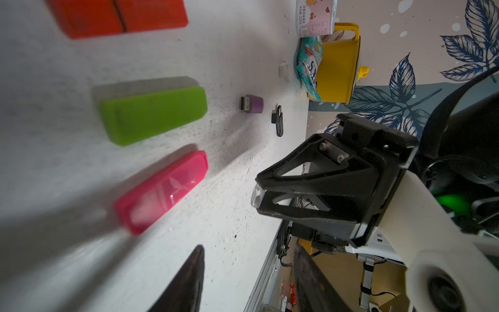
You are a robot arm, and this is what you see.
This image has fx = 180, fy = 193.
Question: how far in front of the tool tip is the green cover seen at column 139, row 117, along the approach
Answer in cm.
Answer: 1.1 centimetres

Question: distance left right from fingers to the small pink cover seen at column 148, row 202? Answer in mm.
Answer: left: 49 millimetres

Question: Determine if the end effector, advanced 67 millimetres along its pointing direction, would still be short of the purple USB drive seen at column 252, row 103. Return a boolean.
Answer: true

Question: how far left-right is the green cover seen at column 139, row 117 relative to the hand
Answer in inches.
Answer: left: 1.9 inches

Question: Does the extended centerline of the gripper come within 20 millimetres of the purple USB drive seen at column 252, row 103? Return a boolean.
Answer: false

